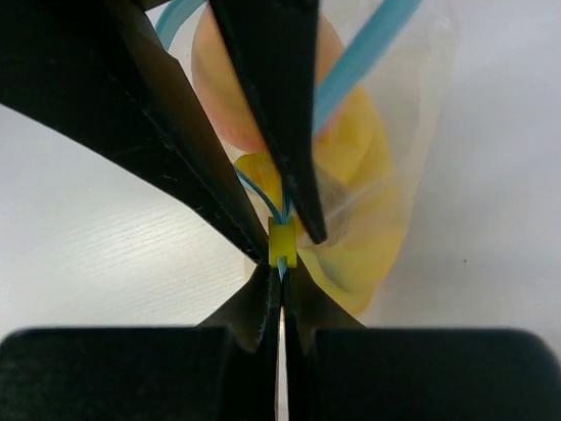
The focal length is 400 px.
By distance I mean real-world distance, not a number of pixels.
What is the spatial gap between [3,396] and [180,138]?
0.186ft

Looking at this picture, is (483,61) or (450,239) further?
(483,61)

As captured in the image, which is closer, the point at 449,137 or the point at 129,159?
the point at 129,159

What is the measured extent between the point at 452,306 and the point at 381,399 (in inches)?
10.67

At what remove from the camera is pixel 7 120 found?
0.35 m

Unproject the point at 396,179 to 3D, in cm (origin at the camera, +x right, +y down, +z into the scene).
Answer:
(8.7, -2.3, 29.6)

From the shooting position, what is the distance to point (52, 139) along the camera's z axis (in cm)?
33.9

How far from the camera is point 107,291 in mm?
304

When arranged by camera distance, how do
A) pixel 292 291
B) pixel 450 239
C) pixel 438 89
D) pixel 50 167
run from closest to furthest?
pixel 292 291
pixel 450 239
pixel 438 89
pixel 50 167

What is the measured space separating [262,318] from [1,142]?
0.36 meters

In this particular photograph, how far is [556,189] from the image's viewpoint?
281 millimetres

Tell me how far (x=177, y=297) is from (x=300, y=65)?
0.839 feet

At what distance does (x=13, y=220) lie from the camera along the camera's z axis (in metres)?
0.33

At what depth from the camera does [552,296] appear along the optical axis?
10.50 inches

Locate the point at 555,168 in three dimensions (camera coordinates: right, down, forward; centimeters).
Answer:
(20.0, -3.1, 28.4)

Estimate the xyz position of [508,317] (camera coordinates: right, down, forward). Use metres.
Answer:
(0.154, 0.072, 0.267)

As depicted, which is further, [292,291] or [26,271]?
[26,271]

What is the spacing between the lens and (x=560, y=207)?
0.913 ft

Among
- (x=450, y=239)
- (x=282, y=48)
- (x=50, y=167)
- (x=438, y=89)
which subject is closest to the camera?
(x=282, y=48)

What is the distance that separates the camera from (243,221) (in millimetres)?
108

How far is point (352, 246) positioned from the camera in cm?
27.0

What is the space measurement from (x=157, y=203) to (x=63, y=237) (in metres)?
0.08

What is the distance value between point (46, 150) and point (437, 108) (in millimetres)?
321
